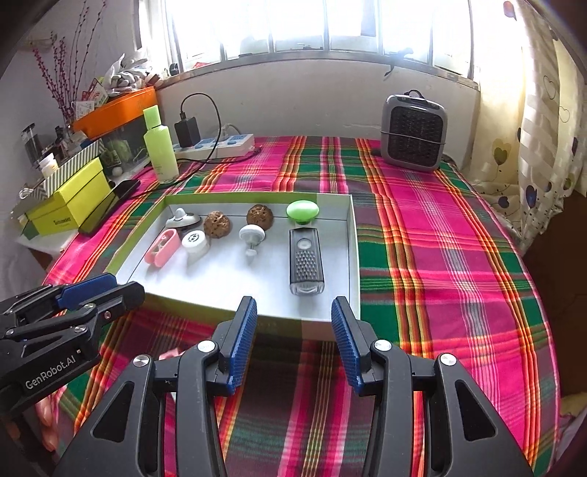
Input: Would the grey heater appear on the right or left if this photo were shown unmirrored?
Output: right
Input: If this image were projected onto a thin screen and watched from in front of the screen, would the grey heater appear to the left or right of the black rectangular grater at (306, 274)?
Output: right
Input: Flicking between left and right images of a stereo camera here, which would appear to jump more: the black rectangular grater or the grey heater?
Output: the black rectangular grater
